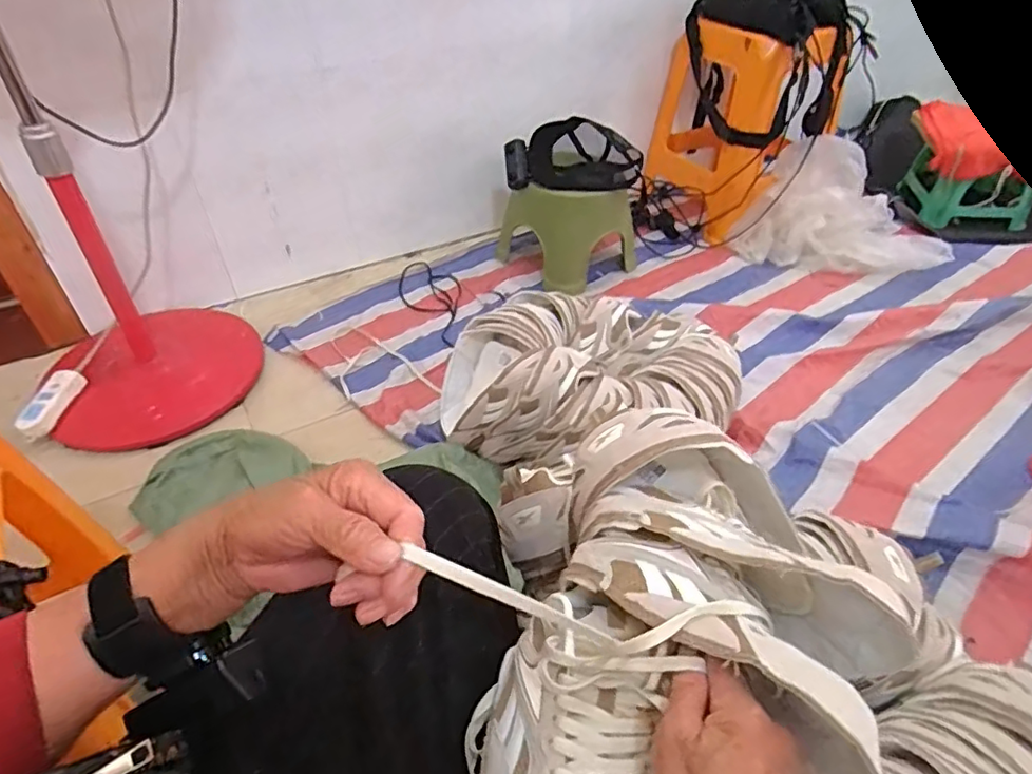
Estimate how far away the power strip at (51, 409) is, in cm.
113.0
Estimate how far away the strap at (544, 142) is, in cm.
139.4
